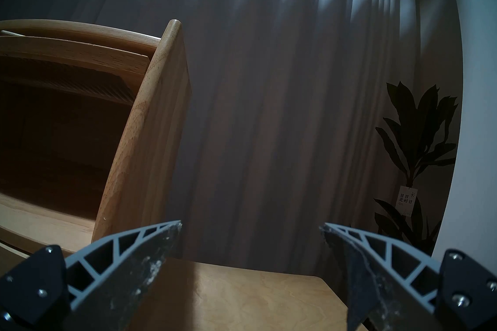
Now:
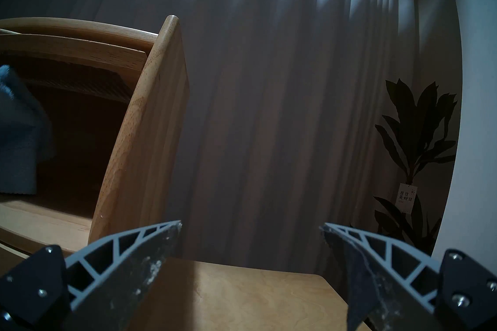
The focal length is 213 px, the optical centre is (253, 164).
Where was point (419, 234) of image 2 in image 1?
[419, 236]
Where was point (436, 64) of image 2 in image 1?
[437, 67]
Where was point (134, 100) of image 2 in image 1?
[137, 104]
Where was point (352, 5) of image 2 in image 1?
[353, 7]
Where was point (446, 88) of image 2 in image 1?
[447, 91]
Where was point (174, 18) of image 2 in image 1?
[177, 22]
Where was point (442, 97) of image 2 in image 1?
[443, 100]
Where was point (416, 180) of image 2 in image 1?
[416, 183]
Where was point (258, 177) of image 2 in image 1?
[259, 179]
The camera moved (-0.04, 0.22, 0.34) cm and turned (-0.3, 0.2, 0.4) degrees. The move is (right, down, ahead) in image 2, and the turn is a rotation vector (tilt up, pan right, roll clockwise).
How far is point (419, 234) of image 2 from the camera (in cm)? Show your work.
Same point in image 1: (419, 236)
Lens distortion: too large to triangulate
Depth: about 89.0 cm
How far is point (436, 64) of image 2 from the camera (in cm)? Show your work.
Same point in image 1: (437, 67)
Lens distortion: too large to triangulate
Depth: about 118.8 cm
